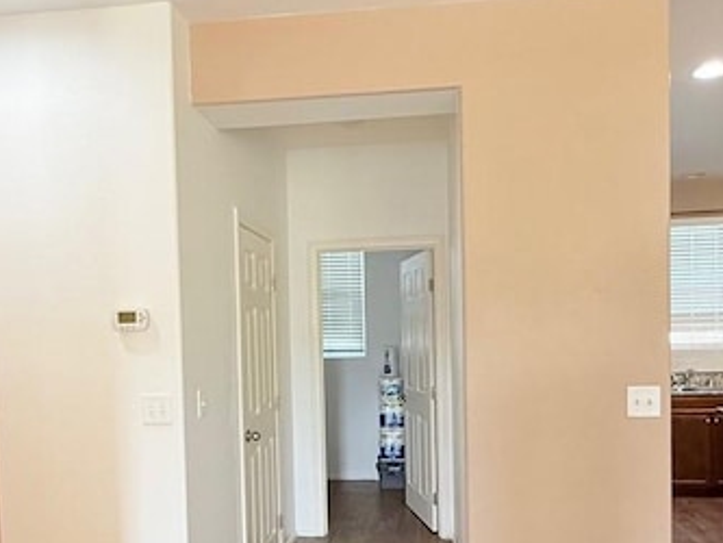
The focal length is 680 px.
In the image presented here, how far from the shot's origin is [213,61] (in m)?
3.02

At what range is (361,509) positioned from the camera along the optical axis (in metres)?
5.48

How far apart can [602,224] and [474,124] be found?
0.64 metres

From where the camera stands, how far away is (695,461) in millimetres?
5600

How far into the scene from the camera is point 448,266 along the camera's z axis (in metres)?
4.55

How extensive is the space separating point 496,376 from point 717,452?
12.8ft

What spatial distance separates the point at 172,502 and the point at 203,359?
24.9 inches

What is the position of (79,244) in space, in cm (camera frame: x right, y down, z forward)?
(-115, -10, 277)

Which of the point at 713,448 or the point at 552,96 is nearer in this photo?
the point at 552,96

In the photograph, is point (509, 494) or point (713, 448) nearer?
point (509, 494)

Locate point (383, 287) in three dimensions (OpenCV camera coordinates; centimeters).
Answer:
(21, 19, 683)

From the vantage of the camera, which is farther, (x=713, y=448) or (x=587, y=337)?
(x=713, y=448)

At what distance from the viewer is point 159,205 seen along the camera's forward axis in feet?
9.03

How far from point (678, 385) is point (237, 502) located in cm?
433

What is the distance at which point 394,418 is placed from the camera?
6317 mm

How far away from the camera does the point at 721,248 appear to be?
6336 millimetres

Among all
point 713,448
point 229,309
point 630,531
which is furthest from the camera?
point 713,448

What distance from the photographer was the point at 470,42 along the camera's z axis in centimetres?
288

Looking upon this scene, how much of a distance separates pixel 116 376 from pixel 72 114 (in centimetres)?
107

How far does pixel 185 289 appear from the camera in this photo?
279cm

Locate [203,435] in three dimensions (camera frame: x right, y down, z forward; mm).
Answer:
(-697, 723, 2912)

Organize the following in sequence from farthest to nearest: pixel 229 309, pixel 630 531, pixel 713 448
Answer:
1. pixel 713 448
2. pixel 229 309
3. pixel 630 531

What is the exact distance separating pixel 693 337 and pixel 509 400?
169 inches
